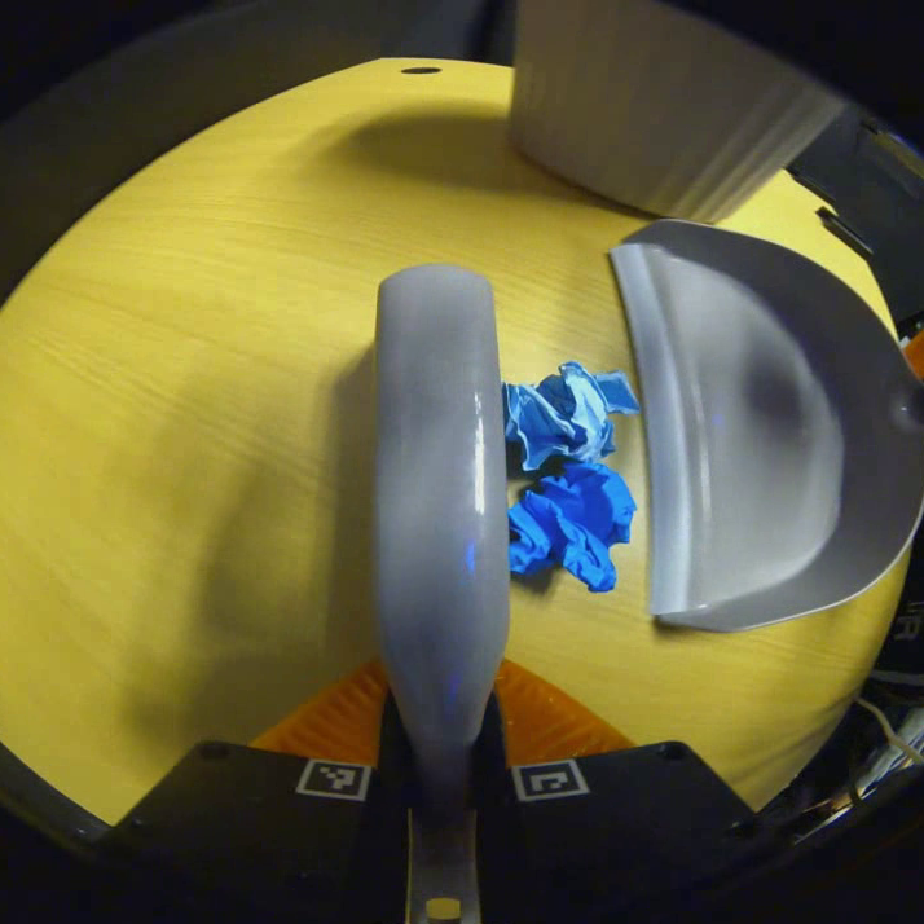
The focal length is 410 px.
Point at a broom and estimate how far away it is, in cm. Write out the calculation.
Position in the image: (439, 492)
Edge pixels: (374, 598), (509, 598)
Span in the image = 509 − 374 = 135 px
Actual span ≈ 3.5 cm
Distance = focal length × actual span / span in the image = 410 × 3.5 / 135 = 10.6 cm
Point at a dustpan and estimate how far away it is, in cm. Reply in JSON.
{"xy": [768, 429], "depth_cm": 16.9}
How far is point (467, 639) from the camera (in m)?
0.097
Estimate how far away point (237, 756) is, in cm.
6.3
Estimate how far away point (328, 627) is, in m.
0.144
